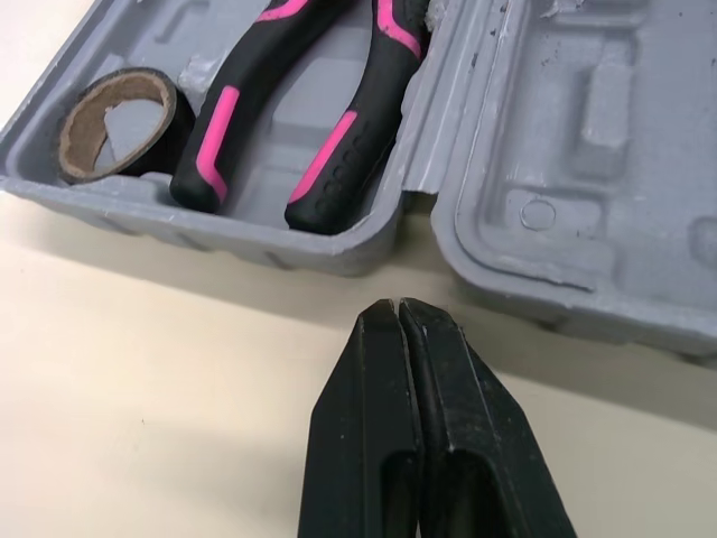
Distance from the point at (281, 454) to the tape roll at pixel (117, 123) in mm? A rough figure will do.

109

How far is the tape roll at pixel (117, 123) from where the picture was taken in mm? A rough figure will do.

134

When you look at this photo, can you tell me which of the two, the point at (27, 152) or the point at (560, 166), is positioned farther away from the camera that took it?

point at (27, 152)

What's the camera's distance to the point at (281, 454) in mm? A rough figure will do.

96

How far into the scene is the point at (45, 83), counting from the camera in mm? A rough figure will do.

131

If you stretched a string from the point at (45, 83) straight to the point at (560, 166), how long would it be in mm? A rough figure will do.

148

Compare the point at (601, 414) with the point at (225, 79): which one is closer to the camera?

point at (601, 414)

